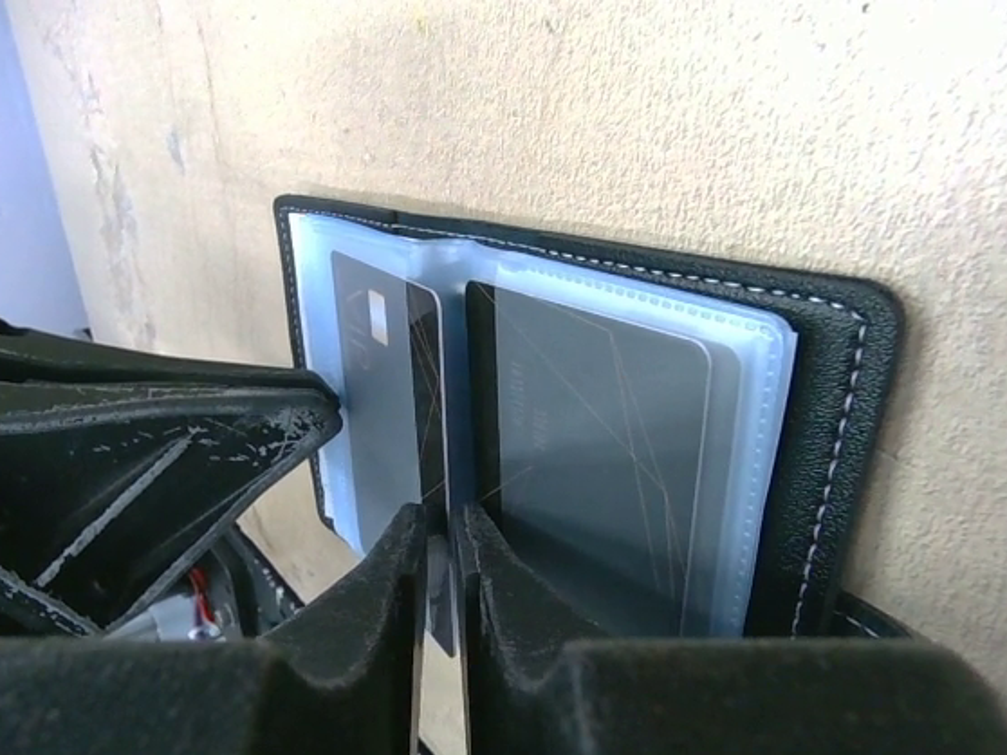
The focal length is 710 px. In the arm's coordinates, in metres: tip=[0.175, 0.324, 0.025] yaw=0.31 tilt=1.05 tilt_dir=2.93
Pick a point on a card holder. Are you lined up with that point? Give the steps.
Card holder: pixel (845, 320)
Where the gripper would land, going straight down: (453, 514)
Error right in the picture ≈ 0.067 m
Error up in the picture ≈ 0.056 m
Picture right, in the arm's axes = (cos(yaw), sin(yaw)) = (cos(0.31), sin(0.31)) = (0.952, 0.305)
Picture up, in the arm's axes = (-sin(yaw), cos(yaw)) = (-0.305, 0.952)
Move = error right × picture right + error up × picture up = 0.067 × (0.952, 0.305) + 0.056 × (-0.305, 0.952) = (0.047, 0.074) m
Goal = tip + move = (0.175, 0.324) + (0.047, 0.074) = (0.222, 0.398) m
Distance to move = √(0.047² + 0.074²) = 0.088 m
Lined up (within 0.02 m)? 0.088 ≥ 0.02, so no
